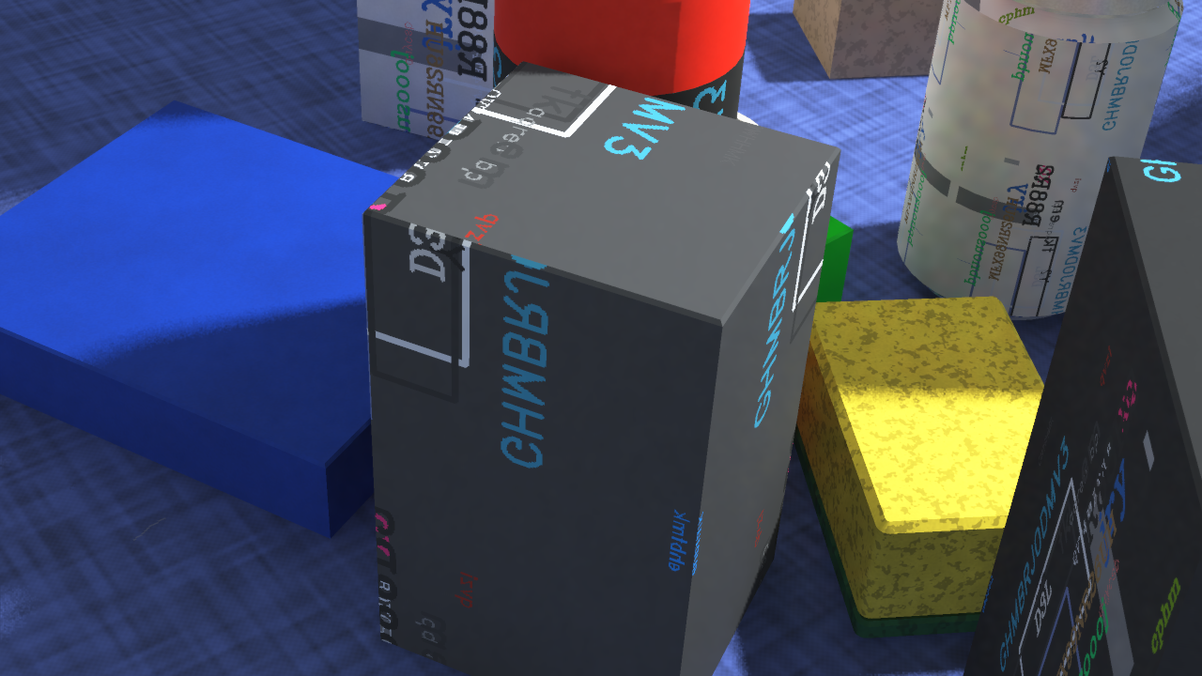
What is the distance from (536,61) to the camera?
379mm

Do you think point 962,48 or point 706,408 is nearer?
point 706,408

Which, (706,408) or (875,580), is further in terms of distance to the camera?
(875,580)

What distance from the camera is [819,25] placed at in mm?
628

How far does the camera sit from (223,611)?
402 millimetres

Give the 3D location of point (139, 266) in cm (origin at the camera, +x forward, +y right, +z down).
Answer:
(46.6, -12.9, -2.0)

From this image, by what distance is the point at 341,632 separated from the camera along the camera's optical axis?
0.399 m

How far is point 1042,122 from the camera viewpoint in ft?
1.513

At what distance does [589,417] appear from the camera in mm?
326

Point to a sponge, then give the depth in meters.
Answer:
(915, 453), 0.402 meters

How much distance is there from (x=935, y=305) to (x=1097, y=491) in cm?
16.8

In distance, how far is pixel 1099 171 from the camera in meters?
0.473

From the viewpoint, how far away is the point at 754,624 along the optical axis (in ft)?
1.337

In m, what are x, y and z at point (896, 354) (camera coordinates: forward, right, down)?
(0.432, 0.076, 0.004)

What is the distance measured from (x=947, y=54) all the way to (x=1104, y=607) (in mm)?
238

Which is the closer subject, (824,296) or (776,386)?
(776,386)

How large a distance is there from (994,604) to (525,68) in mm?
155

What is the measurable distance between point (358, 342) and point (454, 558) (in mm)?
96
